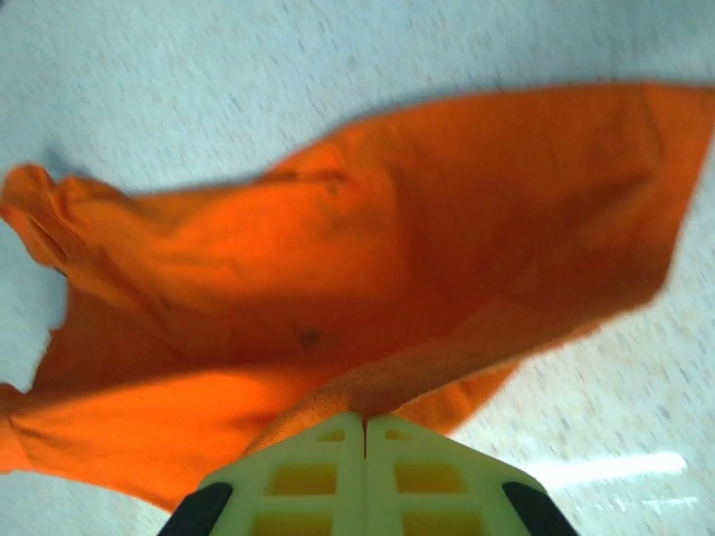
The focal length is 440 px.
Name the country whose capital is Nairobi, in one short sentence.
Nairobi is the capital of Kenya.
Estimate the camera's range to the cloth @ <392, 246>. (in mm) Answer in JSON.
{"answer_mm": 285}
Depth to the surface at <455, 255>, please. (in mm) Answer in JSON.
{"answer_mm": 266}
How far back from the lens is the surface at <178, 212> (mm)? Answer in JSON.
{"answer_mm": 361}
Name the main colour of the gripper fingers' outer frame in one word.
Green
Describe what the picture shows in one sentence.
A gripper with two pale green fingers is over a crumpled orange piece of fabric, possibly a garment, lying on a light speckled surface.
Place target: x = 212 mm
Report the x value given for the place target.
212 mm
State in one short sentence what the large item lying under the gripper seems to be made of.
It seems to be made of soft fabric.
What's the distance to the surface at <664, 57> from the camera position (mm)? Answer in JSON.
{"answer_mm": 222}
